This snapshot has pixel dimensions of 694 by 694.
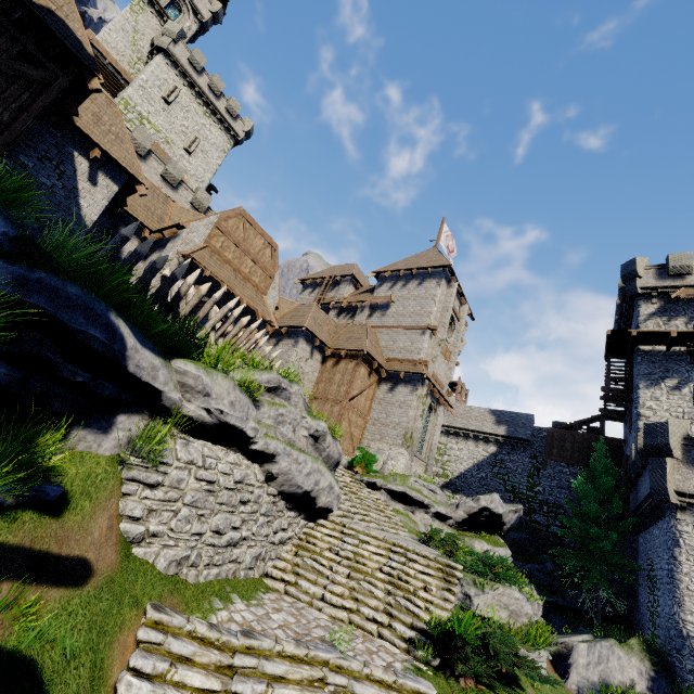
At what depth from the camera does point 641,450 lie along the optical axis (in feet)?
65.5

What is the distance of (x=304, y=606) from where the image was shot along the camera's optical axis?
890 centimetres

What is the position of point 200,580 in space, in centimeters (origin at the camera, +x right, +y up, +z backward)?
(-317, -504, -748)

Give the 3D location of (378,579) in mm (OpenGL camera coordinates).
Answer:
(951, -6918, -10320)

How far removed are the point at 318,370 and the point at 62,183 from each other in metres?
16.1

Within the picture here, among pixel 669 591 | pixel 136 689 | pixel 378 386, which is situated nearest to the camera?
pixel 136 689

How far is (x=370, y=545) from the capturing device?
11.5m

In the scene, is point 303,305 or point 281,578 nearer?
point 281,578

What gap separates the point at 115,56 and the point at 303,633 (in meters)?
47.2

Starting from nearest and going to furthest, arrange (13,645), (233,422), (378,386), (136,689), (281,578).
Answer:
1. (13,645)
2. (136,689)
3. (233,422)
4. (281,578)
5. (378,386)

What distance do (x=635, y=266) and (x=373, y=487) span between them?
26926 mm

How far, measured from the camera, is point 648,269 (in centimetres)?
2733

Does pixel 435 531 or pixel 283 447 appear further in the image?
pixel 435 531

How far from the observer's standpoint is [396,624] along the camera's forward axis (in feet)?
28.7

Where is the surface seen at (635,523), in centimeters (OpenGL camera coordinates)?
(2073, -1264, -2489)

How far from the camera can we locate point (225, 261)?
17703 mm

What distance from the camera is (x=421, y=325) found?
83.8 ft

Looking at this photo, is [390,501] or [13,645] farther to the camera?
[390,501]

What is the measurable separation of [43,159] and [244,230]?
8.36 meters

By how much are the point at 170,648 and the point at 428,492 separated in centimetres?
1771

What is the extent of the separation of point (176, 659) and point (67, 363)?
4.92m

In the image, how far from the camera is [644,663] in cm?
1530

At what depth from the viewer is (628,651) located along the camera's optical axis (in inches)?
624
